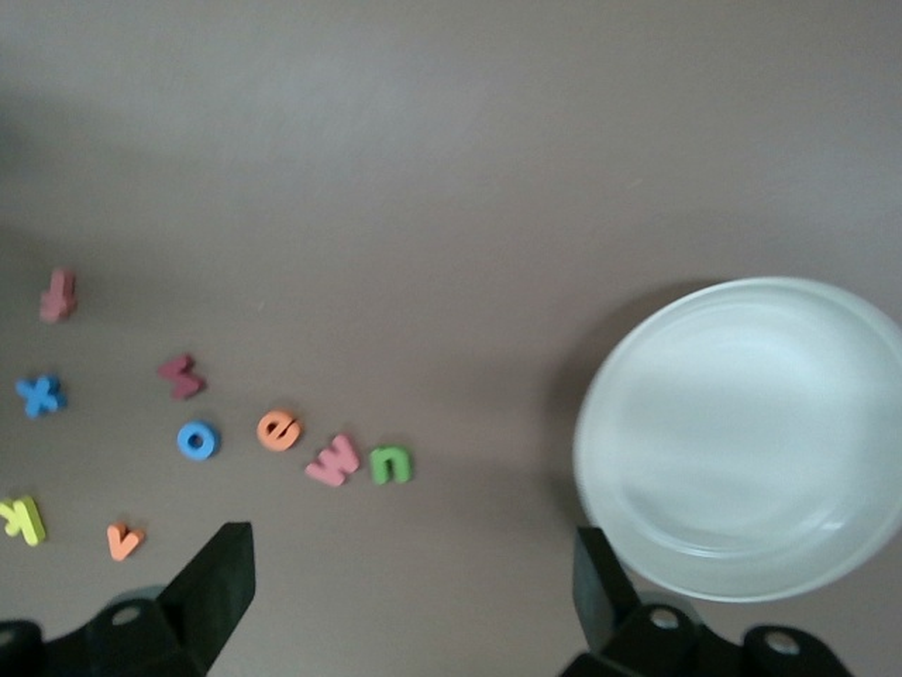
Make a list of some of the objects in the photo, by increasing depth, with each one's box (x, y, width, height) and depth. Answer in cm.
white bowl: [575, 278, 327, 324], 33.4 cm
green letter n: [369, 446, 43, 39], 35.7 cm
blue letter x: [16, 375, 50, 44], 36.0 cm
blue letter o: [176, 420, 44, 41], 36.6 cm

